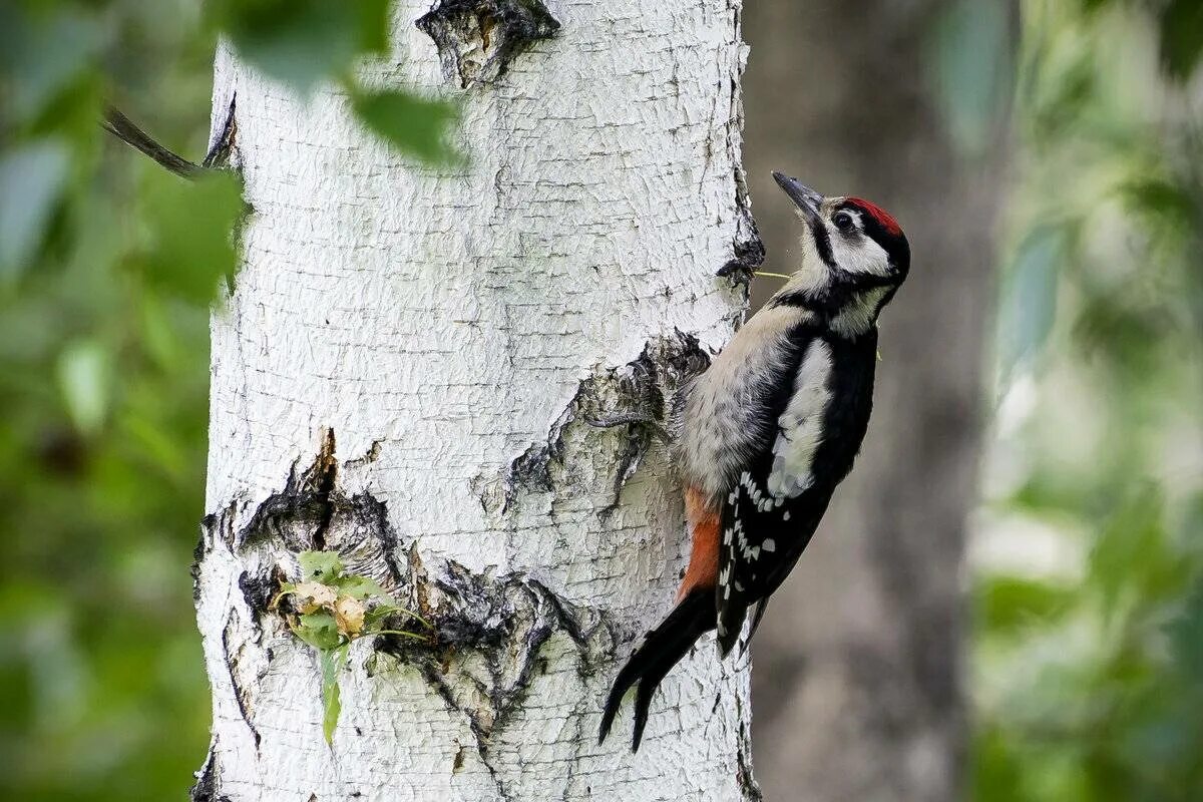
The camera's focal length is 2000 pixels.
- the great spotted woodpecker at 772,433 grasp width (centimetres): 7
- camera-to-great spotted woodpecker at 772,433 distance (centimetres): 75
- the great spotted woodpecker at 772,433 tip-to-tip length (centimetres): 22
